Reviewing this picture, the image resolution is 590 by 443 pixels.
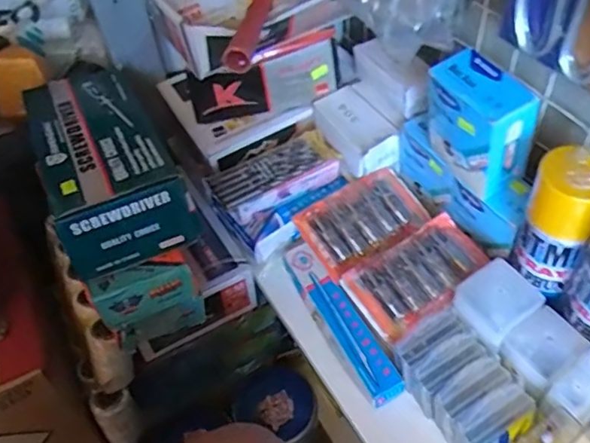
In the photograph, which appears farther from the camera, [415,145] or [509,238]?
[415,145]

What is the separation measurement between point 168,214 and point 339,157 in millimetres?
240

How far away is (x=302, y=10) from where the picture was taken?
0.619 m

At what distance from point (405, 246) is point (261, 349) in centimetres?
27.7

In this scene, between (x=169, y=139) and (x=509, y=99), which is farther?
(x=169, y=139)

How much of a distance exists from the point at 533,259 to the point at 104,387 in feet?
1.554

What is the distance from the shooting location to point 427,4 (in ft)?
1.755

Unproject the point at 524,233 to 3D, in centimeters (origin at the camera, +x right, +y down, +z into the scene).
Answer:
(21.3, 1.1, 50.8)

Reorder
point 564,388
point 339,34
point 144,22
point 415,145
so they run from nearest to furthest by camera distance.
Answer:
point 564,388 < point 415,145 < point 144,22 < point 339,34

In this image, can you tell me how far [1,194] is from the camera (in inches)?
30.20

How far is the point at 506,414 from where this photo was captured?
1.552ft

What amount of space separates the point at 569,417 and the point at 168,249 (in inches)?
15.61

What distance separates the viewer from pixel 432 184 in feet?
2.129

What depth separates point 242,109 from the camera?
0.719 metres

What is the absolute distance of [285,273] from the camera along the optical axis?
68.1 cm

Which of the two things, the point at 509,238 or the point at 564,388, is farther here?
the point at 509,238

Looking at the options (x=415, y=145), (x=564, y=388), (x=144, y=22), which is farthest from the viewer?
(x=144, y=22)

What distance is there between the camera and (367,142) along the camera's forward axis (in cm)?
66.2

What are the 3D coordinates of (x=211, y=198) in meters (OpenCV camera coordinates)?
(-0.106, -0.029, 0.718)

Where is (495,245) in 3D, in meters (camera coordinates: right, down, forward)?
(0.213, 0.026, 0.579)

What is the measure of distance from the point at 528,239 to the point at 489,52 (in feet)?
0.769

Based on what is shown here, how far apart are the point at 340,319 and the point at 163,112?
0.420 metres

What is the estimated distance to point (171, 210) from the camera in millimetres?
543
